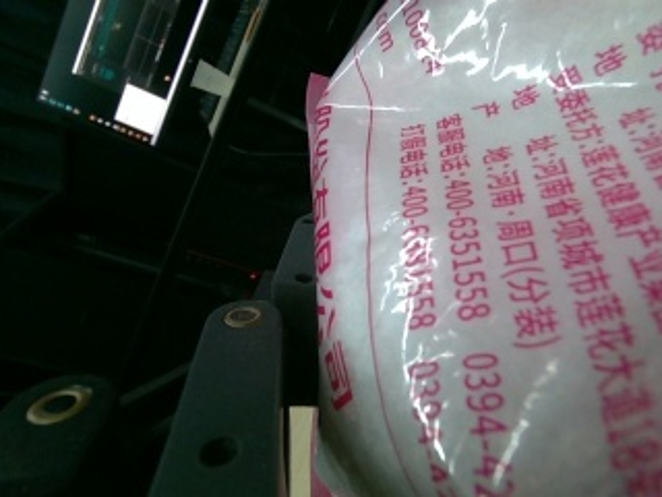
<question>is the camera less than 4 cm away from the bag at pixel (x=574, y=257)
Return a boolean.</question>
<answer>False</answer>
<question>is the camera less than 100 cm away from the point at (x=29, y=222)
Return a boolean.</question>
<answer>False</answer>
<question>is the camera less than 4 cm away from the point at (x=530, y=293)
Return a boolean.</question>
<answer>False</answer>
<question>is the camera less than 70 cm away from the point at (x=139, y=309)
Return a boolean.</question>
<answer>False</answer>
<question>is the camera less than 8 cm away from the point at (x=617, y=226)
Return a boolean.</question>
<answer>True</answer>
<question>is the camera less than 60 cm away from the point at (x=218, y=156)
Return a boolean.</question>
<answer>False</answer>
